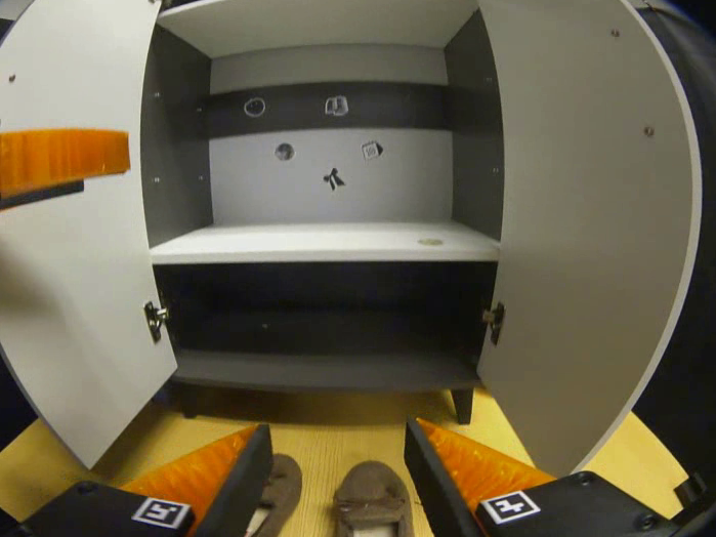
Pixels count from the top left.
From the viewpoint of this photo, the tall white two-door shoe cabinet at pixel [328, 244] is 42.8 centimeters away.
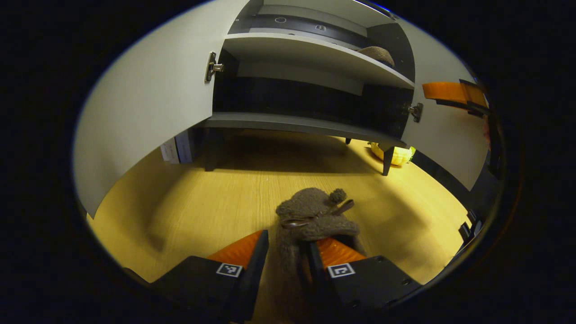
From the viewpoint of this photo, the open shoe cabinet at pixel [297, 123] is 23.1 centimeters away.
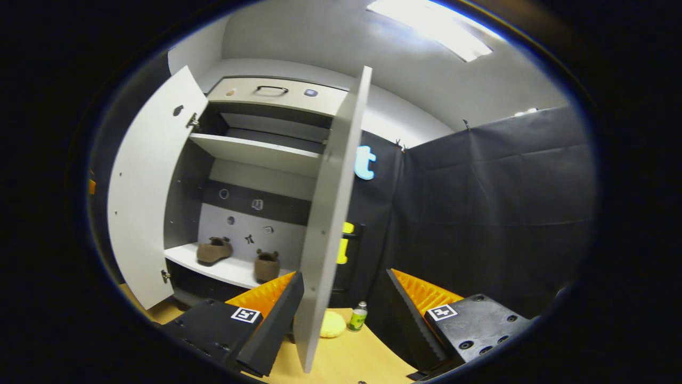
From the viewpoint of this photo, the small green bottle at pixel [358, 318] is 56.5 centimeters away.
